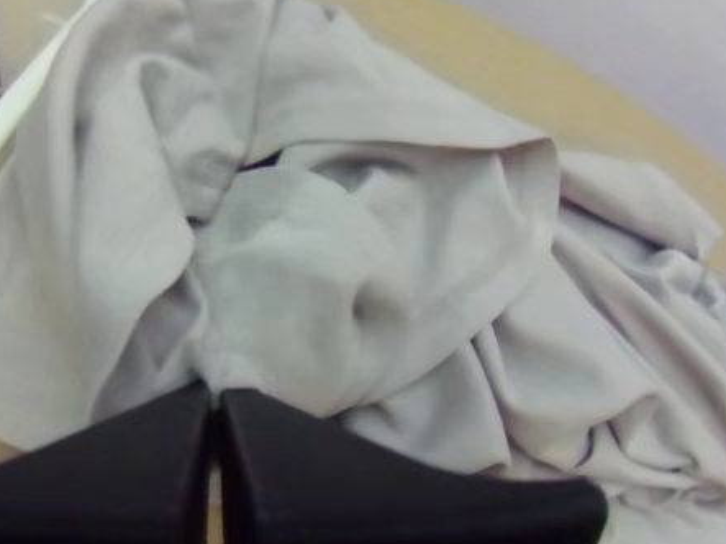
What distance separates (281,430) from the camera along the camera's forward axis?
0.234 feet

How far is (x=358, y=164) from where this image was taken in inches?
7.77

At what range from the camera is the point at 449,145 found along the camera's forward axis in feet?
0.658

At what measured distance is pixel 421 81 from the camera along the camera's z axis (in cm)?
21.0

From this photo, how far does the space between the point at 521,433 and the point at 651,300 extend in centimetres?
10.8

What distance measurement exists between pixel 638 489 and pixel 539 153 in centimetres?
16.9

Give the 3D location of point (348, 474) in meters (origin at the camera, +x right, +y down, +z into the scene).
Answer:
(-0.001, 0.021, 0.056)

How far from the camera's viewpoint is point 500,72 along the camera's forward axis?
37.1cm

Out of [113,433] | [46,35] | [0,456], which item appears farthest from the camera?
[46,35]

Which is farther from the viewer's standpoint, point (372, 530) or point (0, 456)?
point (0, 456)

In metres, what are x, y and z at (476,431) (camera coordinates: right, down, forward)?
(0.040, 0.053, 0.184)

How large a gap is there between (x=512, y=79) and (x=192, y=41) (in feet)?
0.837

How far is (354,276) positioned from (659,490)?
215 mm

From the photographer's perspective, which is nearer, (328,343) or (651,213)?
(328,343)

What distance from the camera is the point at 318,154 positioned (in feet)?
0.622

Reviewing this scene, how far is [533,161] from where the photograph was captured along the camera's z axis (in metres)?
0.227

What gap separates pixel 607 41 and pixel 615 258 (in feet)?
1.055

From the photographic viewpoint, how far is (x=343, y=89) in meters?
0.196

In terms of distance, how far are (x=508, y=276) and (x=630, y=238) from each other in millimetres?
148

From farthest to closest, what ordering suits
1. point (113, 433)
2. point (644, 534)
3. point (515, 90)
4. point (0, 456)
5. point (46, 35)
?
point (515, 90), point (46, 35), point (644, 534), point (0, 456), point (113, 433)

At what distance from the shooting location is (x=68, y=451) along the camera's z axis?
0.056m

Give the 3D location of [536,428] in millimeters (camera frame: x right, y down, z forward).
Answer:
(65, 55, 193)

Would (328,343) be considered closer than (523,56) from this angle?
Yes
